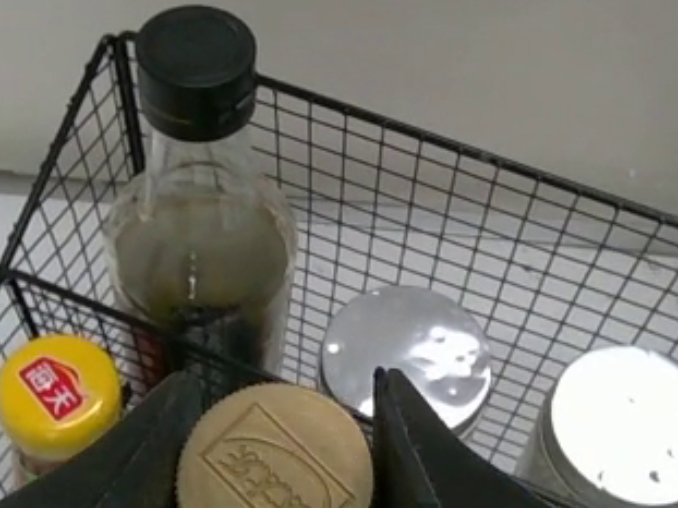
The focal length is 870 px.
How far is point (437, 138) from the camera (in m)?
0.270
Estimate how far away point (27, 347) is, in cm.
23.1
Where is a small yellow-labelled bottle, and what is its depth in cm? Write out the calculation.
Pixel: (57, 393)
Edges: (2, 425), (115, 369)
Apparent span = sqrt((115 - 2)^2 + (425 - 369)^2) = 126 px
Real span: about 3.2 cm
Depth = focal length * real span / apparent span = 870 * 3.2 / 126 = 22.1 cm
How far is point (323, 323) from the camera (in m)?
0.509
